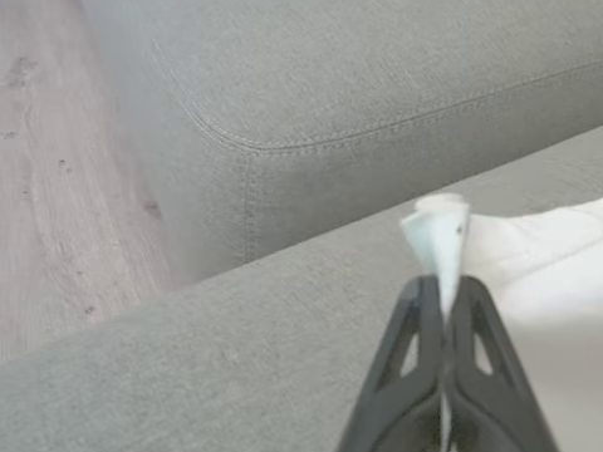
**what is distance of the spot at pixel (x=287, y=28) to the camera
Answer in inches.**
20.4

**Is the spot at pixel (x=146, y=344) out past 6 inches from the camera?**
yes

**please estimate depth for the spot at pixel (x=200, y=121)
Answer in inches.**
19.2

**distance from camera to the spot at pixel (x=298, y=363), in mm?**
243

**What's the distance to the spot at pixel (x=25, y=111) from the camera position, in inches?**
47.3

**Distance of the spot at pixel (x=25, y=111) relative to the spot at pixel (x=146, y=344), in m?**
1.044

